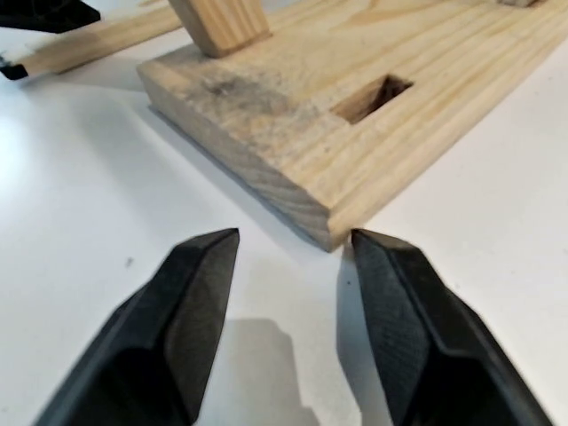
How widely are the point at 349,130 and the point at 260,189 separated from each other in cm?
4.3

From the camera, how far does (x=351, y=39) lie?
5.66 inches

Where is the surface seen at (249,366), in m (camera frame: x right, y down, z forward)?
(-0.011, 0.042, 0.081)

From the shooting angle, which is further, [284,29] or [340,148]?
[284,29]

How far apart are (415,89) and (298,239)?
0.261 feet

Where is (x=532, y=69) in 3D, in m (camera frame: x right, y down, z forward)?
(0.140, -0.090, 0.151)

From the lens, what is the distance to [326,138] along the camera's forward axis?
10.0 cm

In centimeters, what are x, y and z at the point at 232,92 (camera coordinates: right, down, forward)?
(-2.5, -6.2, 12.4)

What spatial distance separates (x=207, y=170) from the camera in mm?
137

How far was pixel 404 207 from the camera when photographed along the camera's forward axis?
108mm

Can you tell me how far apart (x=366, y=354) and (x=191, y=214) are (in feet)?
0.292

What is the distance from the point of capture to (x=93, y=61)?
0.742 feet

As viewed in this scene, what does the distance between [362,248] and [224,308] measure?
0.050 metres

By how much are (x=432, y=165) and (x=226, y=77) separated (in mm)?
106

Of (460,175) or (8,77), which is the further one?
(8,77)

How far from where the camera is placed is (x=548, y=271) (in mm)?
87

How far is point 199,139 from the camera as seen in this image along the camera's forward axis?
14.2 cm

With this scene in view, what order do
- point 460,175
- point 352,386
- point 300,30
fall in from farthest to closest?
point 300,30 > point 460,175 > point 352,386

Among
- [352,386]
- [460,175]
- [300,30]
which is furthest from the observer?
[300,30]

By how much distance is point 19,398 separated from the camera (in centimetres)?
8.0

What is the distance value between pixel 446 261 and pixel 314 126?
6.8cm

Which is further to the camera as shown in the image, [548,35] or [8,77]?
[8,77]

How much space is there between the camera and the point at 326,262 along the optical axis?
0.101 m
